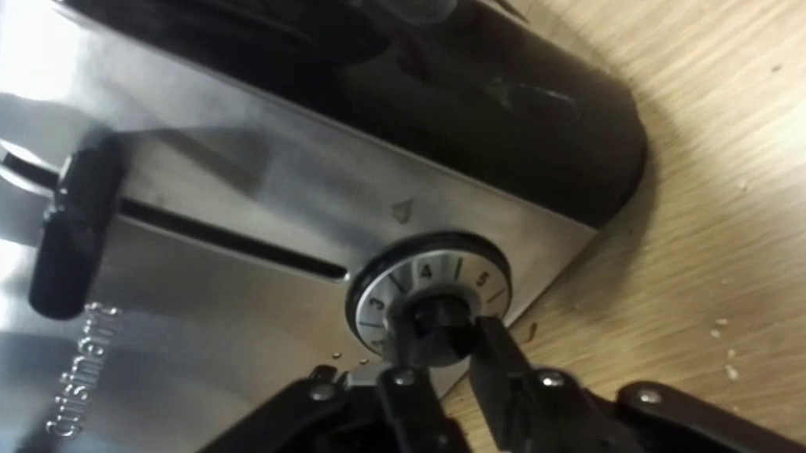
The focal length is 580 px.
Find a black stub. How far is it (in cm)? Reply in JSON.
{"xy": [83, 201], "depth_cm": 11.3}
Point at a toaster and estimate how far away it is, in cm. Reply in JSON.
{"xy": [255, 167], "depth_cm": 13.4}
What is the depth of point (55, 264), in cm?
11.7
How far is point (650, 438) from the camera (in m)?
0.117
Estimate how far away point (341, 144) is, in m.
0.133
